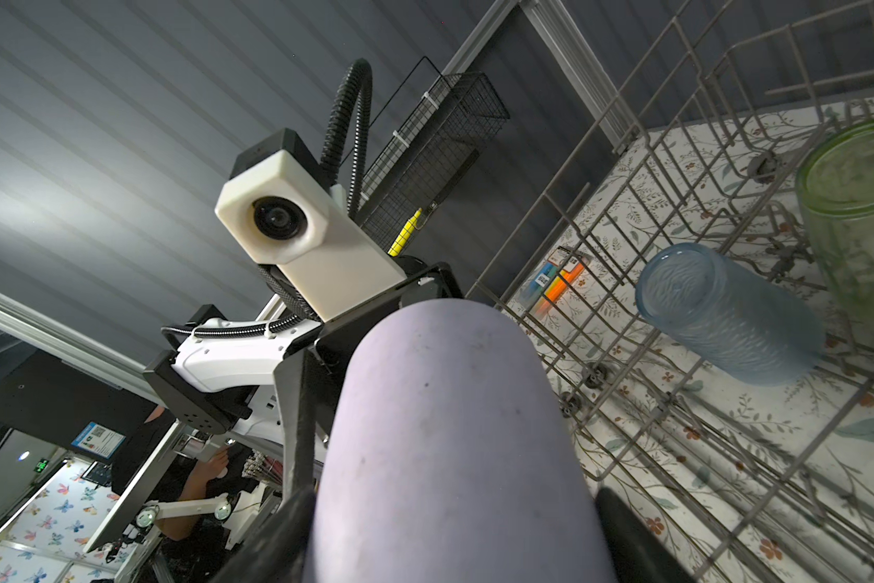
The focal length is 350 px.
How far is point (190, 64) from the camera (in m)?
0.58
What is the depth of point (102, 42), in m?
0.54
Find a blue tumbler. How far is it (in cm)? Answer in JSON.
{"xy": [707, 301], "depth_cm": 24.5}
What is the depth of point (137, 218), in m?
0.62
